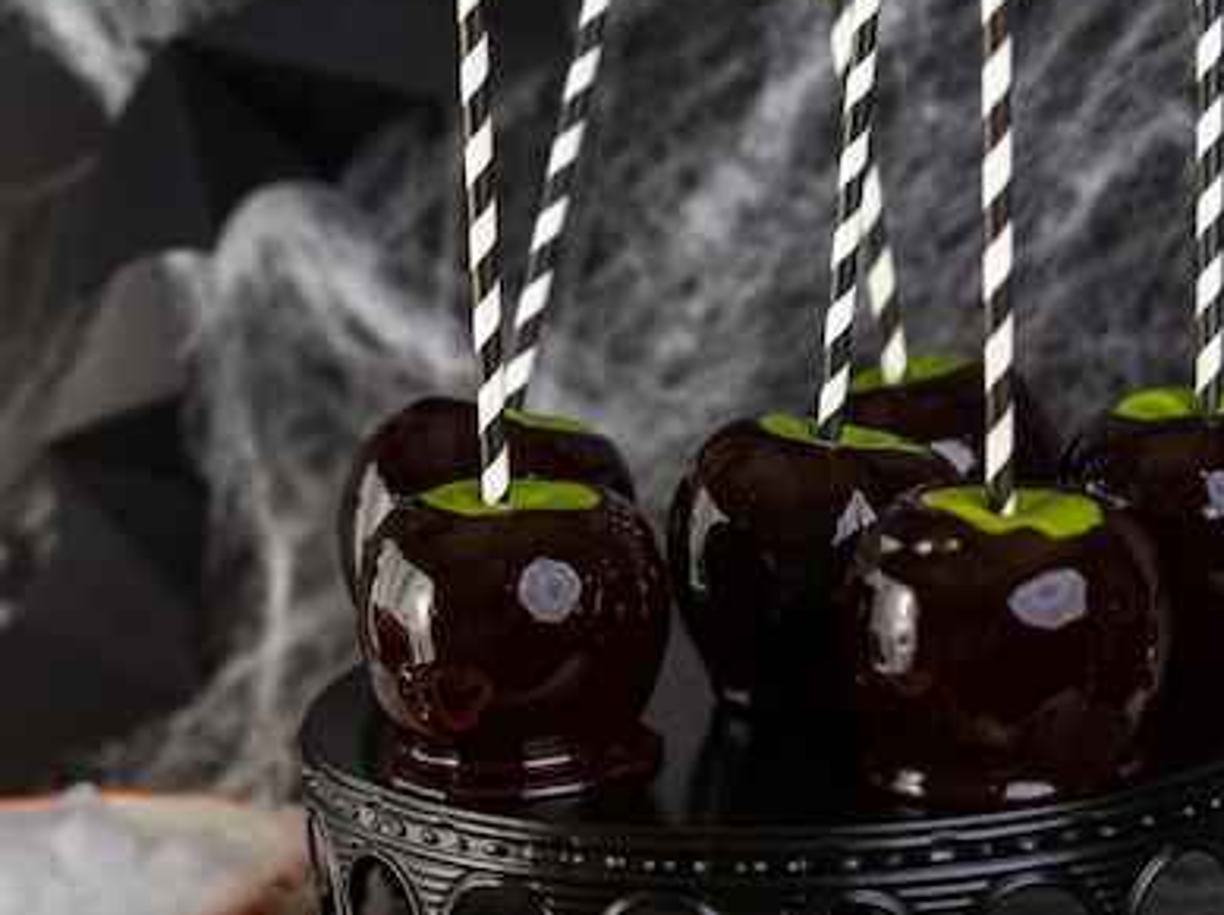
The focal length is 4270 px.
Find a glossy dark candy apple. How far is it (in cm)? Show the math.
Pixel: (1005, 646)
Endpoints: (854, 699), (1162, 589)
Apparent size = sqrt((1162 - 854)^2 + (699 - 589)^2) = 327 px
True size: about 7.0 cm
Depth = focal length * true size / apparent size = 4270 * 7.0 / 327 = 91.4 cm
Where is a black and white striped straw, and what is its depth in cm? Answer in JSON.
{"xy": [995, 114], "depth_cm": 94.0}
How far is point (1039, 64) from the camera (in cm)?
114.6
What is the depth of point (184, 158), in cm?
122.2
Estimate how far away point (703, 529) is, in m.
0.984
